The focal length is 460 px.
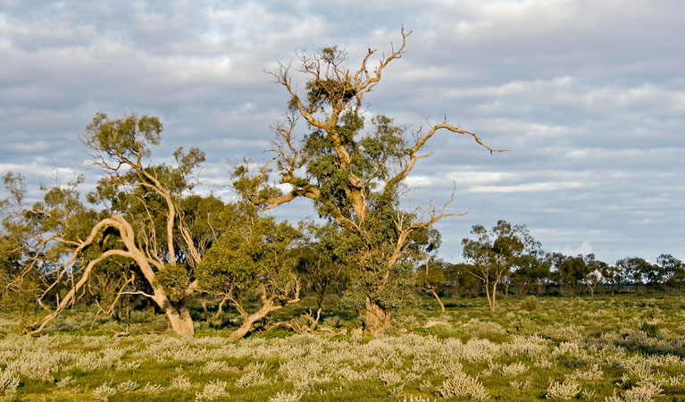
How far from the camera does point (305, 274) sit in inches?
1502

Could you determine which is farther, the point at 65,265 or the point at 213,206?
the point at 213,206

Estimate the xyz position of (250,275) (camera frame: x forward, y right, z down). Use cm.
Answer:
(2492, -502, 407)

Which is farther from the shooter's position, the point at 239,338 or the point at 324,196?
the point at 324,196

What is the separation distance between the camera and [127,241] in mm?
30281

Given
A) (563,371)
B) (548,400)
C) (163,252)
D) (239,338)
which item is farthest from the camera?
(163,252)

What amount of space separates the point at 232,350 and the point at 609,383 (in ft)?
41.0

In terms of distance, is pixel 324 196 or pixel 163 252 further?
pixel 163 252

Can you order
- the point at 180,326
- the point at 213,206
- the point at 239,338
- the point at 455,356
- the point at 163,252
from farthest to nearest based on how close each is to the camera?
the point at 163,252 > the point at 213,206 > the point at 180,326 > the point at 239,338 > the point at 455,356

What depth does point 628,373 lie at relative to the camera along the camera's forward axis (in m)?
11.4

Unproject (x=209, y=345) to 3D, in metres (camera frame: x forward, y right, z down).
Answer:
(19.84, -5.79, 6.27)

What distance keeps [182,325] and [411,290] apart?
1460cm

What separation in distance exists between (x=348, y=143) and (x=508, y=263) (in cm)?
2343

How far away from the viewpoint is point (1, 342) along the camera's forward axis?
20891mm

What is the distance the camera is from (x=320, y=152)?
31422 millimetres

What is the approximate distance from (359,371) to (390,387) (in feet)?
6.91

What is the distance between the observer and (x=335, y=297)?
72.4m

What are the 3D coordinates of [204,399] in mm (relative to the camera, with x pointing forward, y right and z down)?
(10219, -3079, 4449)

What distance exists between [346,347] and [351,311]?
30.5 m

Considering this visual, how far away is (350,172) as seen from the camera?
92.8 ft

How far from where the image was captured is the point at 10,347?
59.6ft

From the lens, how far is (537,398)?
967 cm

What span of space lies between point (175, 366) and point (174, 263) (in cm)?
1577
